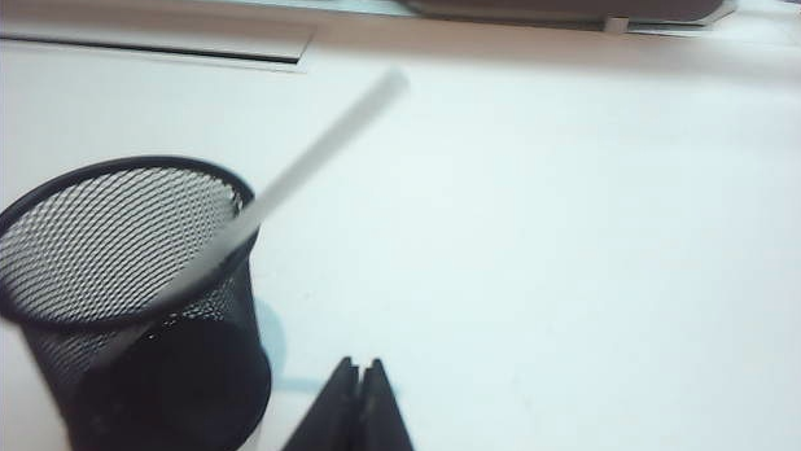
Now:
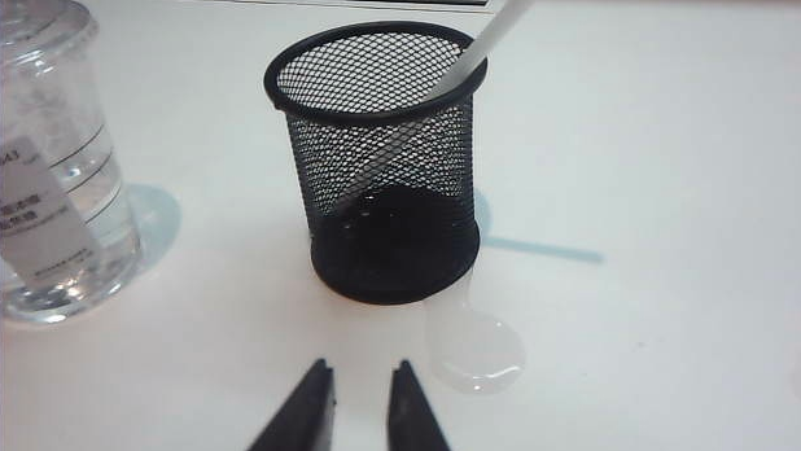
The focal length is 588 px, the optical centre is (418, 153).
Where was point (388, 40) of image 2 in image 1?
[151, 176]
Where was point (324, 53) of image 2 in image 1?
[67, 200]
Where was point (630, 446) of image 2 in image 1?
out of view
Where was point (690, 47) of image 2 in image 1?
[492, 119]
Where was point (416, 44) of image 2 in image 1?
[185, 181]
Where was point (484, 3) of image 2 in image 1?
[295, 61]
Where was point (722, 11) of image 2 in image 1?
[522, 76]
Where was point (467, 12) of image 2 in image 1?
[277, 71]
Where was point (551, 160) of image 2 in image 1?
[355, 265]
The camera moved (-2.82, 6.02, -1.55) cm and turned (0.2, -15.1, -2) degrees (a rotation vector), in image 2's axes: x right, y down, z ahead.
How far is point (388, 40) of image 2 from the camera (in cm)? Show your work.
In image 1: (151, 176)
Lens distortion: small
Corrected for the turn = (151, 176) rotated by (-0.2, 15.1, 2) degrees = (321, 170)
Disparity in y = 170 - 40 = 130 px
Pixels from centre = 170 - 153 = 17 px
Depth = (focal length × move down - pixels from centre × move ahead) / disparity = (588 × 6.02 - 17 × (-1.55)) / 130 = (3539.76 - (-26.35)) / 130 = 3566.11 / 130 = 27.4 cm
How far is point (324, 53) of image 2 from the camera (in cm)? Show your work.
In image 1: (67, 200)
Lens distortion: small
Corrected for the turn = (67, 200) rotated by (-0.2, 15.1, 2) degrees = (251, 188)
Disparity in y = 188 - 53 = 135 px
Pixels from centre = 188 - 153 = 35 px
Depth = (focal length × move down - pixels from centre × move ahead) / disparity = (588 × 6.02 - 35 × (-1.55)) / 135 = (3539.76 - (-54.25)) / 135 = 3594.01 / 135 = 26.6 cm
